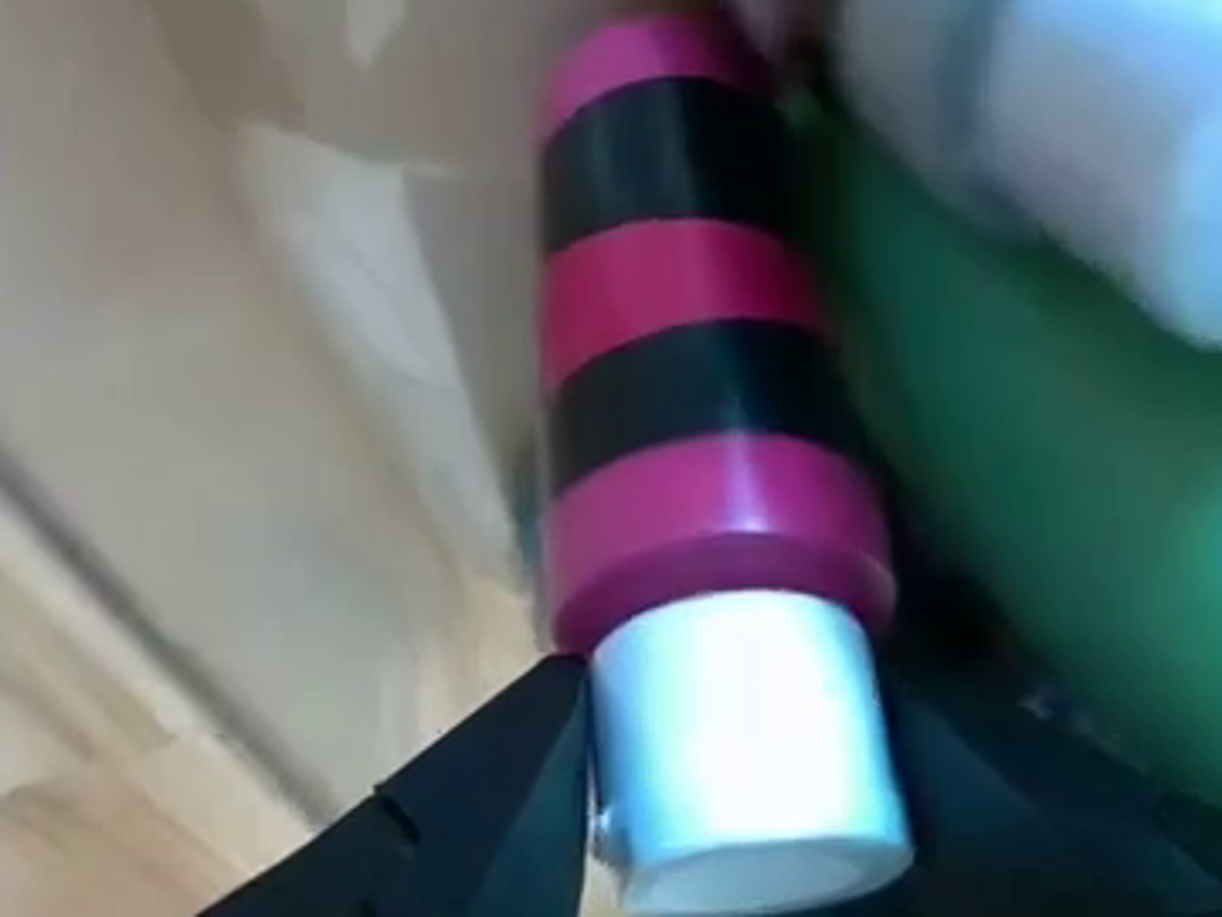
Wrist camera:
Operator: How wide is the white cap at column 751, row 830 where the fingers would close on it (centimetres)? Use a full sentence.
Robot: Width-wise, the white cap at column 751, row 830 comes in at 2.4 centimetres.
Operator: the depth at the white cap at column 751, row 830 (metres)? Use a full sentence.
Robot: The distance from the camera to the white cap at column 751, row 830 is 0.085 metres.
